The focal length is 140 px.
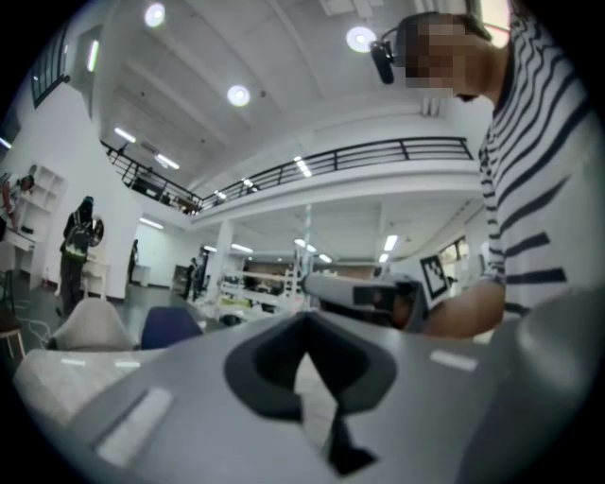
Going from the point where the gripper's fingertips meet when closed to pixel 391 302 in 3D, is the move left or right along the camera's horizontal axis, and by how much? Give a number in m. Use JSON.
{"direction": "right", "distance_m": 0.089}

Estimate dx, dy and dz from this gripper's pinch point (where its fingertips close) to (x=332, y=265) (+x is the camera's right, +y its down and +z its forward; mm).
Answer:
(1377, 1079, 6680)

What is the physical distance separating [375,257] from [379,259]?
193 mm

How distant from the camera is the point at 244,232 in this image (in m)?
4.722

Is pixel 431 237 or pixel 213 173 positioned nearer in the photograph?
pixel 431 237

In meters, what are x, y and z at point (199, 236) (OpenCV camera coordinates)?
(-4.224, -0.208, 5.065)

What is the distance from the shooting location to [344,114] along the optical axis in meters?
3.020

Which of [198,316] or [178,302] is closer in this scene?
[198,316]

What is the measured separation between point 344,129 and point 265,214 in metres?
3.203

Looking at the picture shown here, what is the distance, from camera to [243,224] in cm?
418.5

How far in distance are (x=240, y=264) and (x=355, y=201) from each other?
202.22 inches

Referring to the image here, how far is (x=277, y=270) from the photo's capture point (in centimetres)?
673.4

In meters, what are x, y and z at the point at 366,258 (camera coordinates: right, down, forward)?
(2.736, 0.730, 5.923)

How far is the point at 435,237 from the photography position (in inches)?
131.18

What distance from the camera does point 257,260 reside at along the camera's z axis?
6812mm

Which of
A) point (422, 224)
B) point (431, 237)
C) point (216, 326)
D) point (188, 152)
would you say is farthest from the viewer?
point (188, 152)

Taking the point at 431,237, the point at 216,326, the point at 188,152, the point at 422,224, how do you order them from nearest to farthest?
the point at 216,326
the point at 422,224
the point at 431,237
the point at 188,152

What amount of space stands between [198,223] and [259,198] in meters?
2.830

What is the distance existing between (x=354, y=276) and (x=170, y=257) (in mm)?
7542

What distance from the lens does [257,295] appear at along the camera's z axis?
2546mm

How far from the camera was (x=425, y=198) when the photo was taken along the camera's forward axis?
5.571 ft

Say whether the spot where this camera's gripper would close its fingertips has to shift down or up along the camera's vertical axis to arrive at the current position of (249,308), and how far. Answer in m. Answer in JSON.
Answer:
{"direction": "down", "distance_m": 1.496}

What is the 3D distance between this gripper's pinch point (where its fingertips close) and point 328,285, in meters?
0.038

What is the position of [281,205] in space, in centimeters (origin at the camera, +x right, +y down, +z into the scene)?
(-40.5, -65.6, 250.6)

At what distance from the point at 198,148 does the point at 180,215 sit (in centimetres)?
301.7

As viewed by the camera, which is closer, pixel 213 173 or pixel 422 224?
pixel 422 224

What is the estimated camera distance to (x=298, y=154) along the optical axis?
4.750 meters
